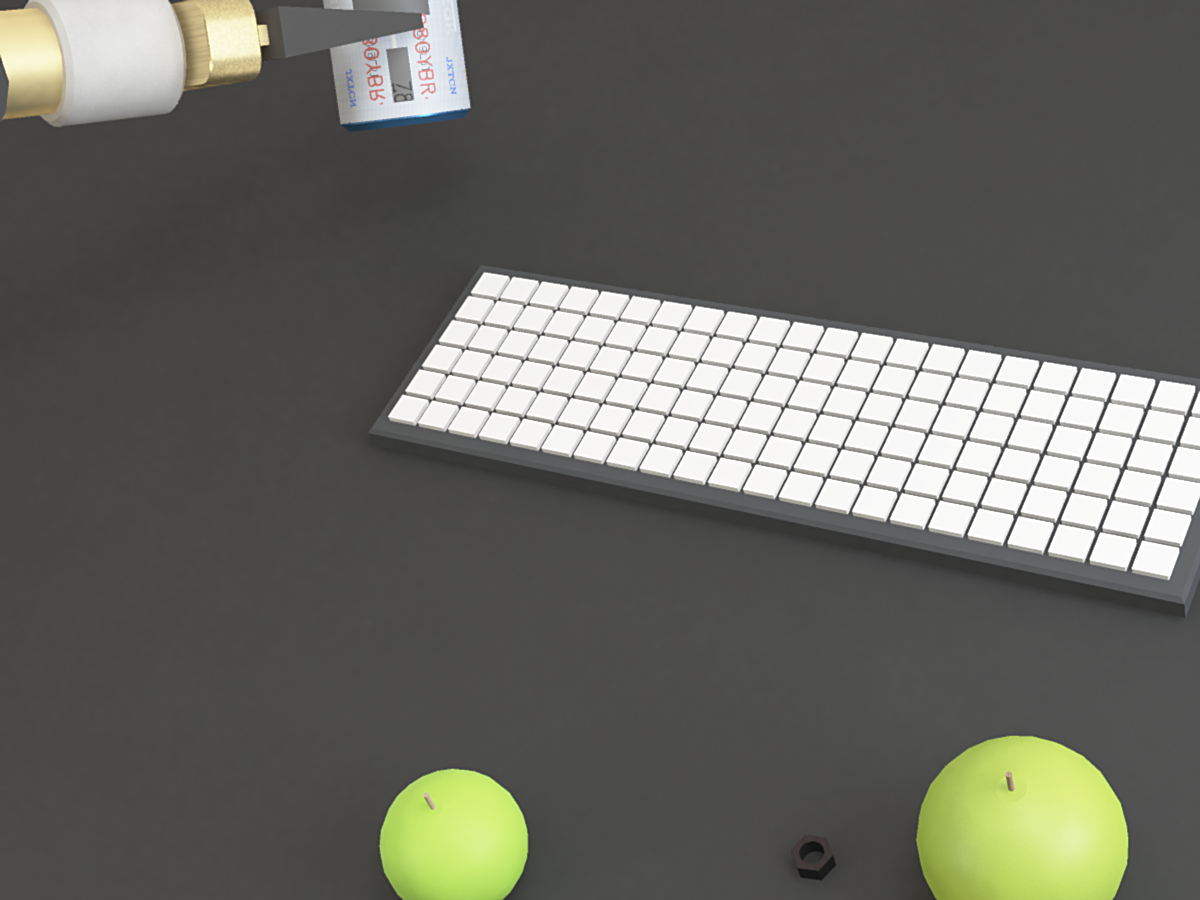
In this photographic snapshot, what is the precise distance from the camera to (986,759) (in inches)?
31.15

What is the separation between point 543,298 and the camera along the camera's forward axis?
111.7cm

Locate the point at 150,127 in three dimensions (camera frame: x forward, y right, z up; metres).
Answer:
(1.355, -0.298, 0.213)

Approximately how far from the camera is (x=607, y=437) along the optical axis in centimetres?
103.5

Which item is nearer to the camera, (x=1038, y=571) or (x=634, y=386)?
(x=1038, y=571)

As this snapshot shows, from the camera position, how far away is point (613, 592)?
0.989 m

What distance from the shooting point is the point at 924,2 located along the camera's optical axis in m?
1.234

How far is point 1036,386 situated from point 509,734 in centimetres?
30.2

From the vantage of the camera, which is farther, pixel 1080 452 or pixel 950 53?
pixel 950 53

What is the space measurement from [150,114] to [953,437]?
44.7 cm

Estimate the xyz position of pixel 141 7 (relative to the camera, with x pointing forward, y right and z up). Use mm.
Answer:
(1040, -233, 225)

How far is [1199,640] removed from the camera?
34.94 inches

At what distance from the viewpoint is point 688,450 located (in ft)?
3.343

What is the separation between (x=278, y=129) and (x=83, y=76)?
0.991 feet

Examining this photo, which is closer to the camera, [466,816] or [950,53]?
[466,816]

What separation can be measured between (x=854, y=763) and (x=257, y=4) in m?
0.777

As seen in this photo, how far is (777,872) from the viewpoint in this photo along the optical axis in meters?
0.864
